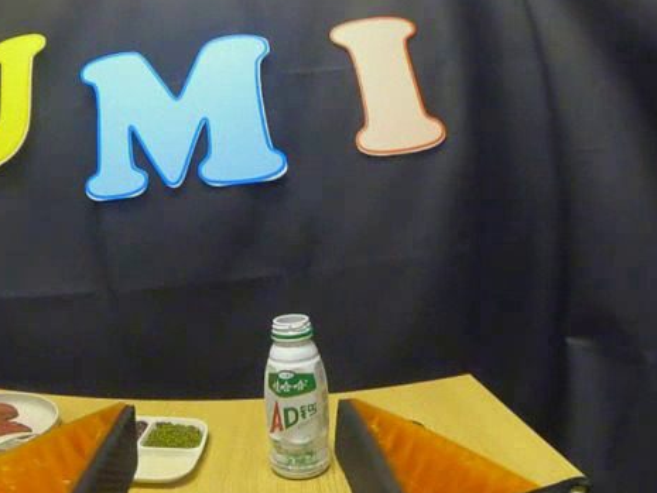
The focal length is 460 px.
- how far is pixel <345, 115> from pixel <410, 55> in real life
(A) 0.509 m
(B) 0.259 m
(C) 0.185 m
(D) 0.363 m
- C
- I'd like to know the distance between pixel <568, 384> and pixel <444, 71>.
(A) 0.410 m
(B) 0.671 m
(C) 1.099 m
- B
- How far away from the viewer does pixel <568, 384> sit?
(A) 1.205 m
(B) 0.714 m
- B
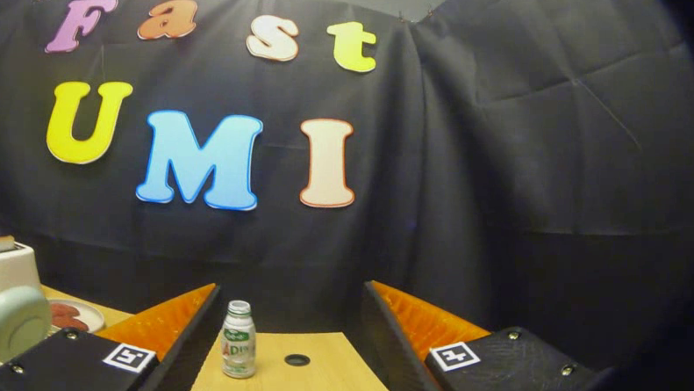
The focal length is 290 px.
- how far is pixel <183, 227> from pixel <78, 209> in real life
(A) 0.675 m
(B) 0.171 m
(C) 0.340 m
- C
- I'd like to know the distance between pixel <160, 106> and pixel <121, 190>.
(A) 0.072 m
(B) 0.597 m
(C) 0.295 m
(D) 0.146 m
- C
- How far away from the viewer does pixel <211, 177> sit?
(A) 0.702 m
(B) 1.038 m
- A
